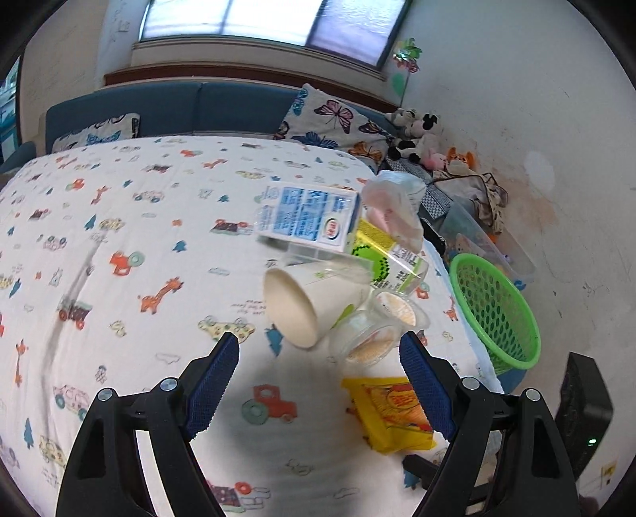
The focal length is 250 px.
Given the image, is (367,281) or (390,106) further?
(390,106)

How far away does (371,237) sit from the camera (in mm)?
272

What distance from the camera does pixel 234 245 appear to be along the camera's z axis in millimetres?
275

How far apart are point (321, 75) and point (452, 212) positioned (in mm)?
1514

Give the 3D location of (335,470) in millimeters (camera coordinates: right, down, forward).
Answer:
(15, 162, 149)

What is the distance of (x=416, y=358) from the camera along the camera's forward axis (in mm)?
94

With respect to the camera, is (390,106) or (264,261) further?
(390,106)

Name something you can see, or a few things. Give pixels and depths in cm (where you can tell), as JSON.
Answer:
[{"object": "white paper cup", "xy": [307, 303]}, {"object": "green plastic basket", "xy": [497, 314], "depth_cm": 46.4}, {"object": "crinkly clear plastic bag", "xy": [394, 207]}]

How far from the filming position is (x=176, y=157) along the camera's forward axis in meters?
0.369

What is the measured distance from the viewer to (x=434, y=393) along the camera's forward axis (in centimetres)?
7.5

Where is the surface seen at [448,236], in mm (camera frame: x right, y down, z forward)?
(546, -143, 907)

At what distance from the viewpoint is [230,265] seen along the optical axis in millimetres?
255

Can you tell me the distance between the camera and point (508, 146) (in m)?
0.785

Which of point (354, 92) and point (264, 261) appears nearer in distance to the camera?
point (264, 261)

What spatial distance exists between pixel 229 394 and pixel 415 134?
1481 mm

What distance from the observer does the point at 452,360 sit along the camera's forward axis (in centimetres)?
25.6

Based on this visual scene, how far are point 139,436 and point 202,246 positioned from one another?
21.1 cm

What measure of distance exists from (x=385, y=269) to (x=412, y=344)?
0.574ft
